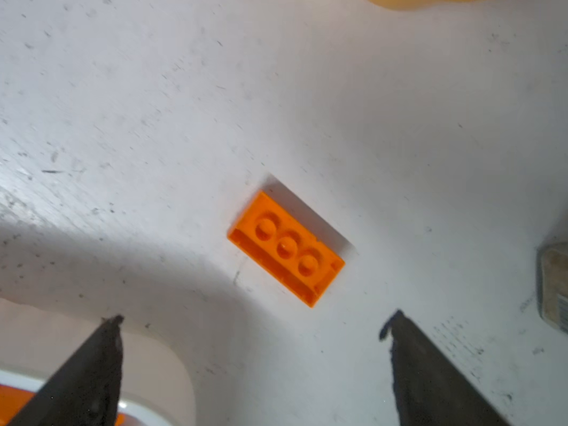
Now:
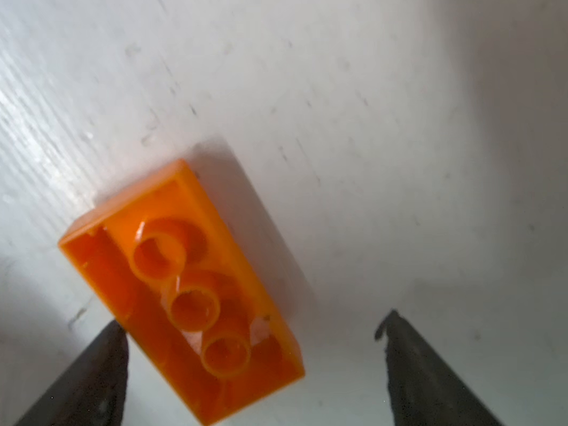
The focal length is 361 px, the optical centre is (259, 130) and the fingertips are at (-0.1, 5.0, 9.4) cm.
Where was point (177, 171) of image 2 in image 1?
[262, 191]
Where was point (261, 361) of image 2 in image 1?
[323, 267]
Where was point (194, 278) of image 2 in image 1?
[281, 236]
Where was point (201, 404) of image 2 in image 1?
[305, 295]
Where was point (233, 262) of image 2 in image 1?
[295, 223]
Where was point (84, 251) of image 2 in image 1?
[236, 237]
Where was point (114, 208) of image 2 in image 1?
[241, 216]
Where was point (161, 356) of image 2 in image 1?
[279, 276]
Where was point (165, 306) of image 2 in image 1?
[274, 252]
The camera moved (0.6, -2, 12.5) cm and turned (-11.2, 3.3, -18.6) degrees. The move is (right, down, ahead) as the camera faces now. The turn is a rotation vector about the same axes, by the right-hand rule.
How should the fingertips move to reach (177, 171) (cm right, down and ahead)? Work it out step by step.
Same point in image 1: (262, 191)
Lens distortion: small, but non-square pixels can throw off triangulation
Estimated depth ~ 8.2 cm
Right of the camera = (x - centre x) * depth / focal length = (177 - 259) * 8.2 / 361 = -1.9 cm
Down from the camera = (y - centre y) * depth / focal length = (171 - 130) * 8.2 / 361 = 0.9 cm
From the fingertips = (right, down, depth) - fingertips = (-1.9, 0.9, 8.2) - (-0.1, 5.0, 9.4) = (-1.8, -4.1, -1.2) cm
Is that point where the fingertips would close? no
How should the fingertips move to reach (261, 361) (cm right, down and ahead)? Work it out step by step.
Same point in image 1: (323, 267)
Lens distortion: small
Without the rotation = (323, 267) rotated by (11.2, -3.3, 18.6) degrees = (266, 201)
Disparity in y = 201 - 361 = -160 px
Pixels from centre = 201 - 130 = 71 px
Depth = (focal length * move down - pixels from centre * move ahead) / disparity = (361 * (-2) - 71 * 12.5) / (-160) = (-722 - 887.5) / (-160) = -1609.5 / (-160) = 10.1 cm
Right of the camera ~ 0.1 cm
Down from the camera ~ 6.1 cm
From the fingertips = (right, down, depth) - fingertips = (0.1, 6.1, 10.1) - (-0.1, 5.0, 9.4) = (0.2, 1.1, 0.7) cm
Is that point where the fingertips would close? maybe
